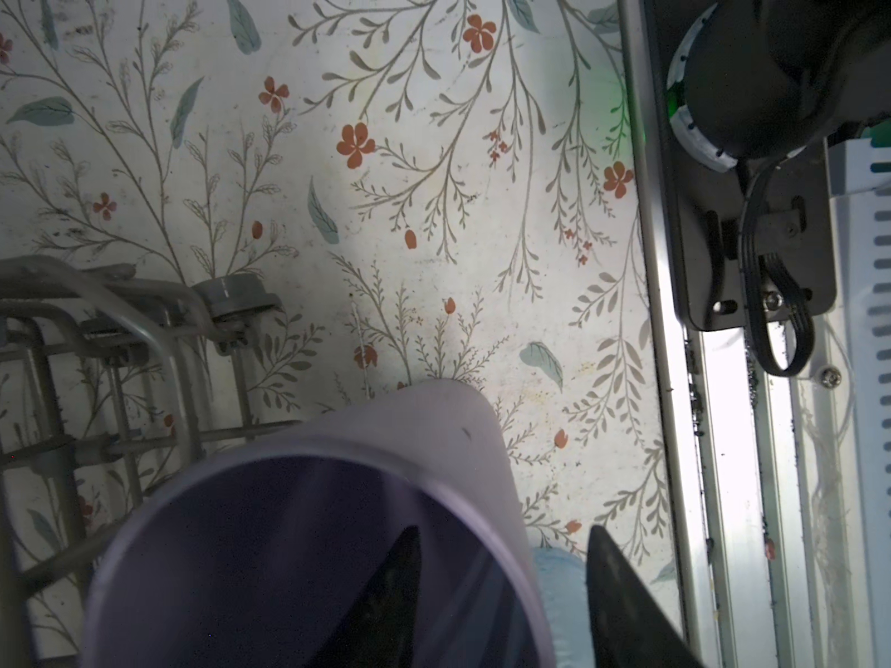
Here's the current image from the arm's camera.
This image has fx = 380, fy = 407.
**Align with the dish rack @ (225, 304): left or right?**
left

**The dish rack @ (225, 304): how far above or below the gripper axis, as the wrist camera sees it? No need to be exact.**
0.03 meters up

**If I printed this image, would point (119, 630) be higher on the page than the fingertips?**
no

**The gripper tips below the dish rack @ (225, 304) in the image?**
yes

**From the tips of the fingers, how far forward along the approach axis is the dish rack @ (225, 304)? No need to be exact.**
about 0.09 meters

